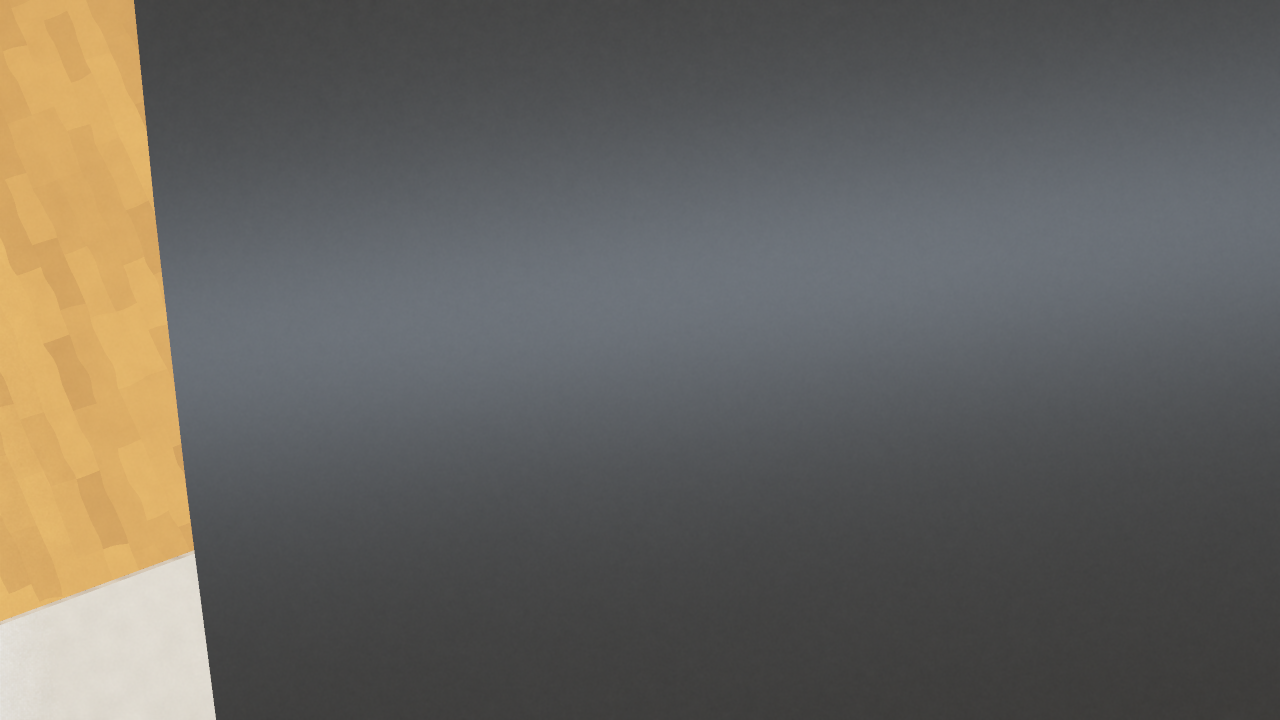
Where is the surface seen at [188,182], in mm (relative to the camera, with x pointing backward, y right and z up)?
(-380, -38, 15)

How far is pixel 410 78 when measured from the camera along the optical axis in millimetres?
386

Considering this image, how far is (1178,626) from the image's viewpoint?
1.289 ft

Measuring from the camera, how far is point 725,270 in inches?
15.04

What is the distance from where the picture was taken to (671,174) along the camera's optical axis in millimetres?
382

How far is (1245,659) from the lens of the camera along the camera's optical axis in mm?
398

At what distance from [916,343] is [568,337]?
3.0cm

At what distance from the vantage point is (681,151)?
0.383 m

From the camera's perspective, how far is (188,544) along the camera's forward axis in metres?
2.047

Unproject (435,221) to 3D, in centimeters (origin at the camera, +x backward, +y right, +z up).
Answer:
(-38.1, -1.7, 1.2)

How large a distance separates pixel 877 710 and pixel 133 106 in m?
1.796

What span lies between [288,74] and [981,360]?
64mm

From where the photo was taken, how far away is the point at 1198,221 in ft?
1.263

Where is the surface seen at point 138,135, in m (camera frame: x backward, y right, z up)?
(-2.157, -0.240, 0.107)

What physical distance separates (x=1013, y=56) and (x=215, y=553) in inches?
3.16

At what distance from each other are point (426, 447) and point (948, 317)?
4.6 cm

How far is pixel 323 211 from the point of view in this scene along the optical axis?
0.380m
